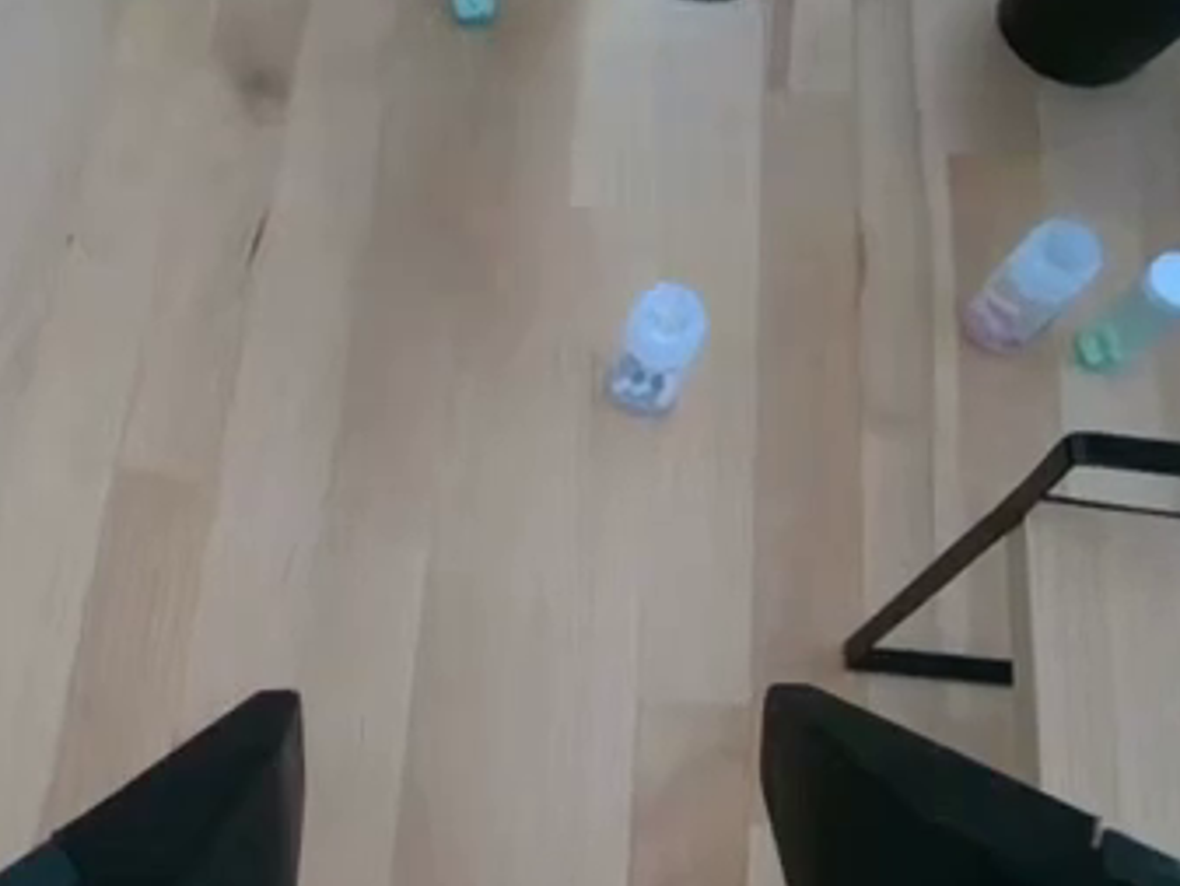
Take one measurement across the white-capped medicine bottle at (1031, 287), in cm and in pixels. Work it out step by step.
Real span ≈ 6.7 cm
Edges: (977, 342), (1091, 228)
Span in pixels = sqrt((1091 - 977)^2 + (342 - 228)^2) = 161 px
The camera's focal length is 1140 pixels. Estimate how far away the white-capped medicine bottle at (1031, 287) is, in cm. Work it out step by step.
Depth = focal length * real span / span in pixels = 1140 * 6.7 / 161 = 47.4 cm
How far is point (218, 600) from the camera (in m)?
0.482
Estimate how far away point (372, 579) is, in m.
0.487
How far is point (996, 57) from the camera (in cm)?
58.8
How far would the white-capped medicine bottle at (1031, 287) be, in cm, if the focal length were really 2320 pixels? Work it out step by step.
Depth = focal length * real span / span in pixels = 2320 * 6.7 / 161 = 96.5 cm
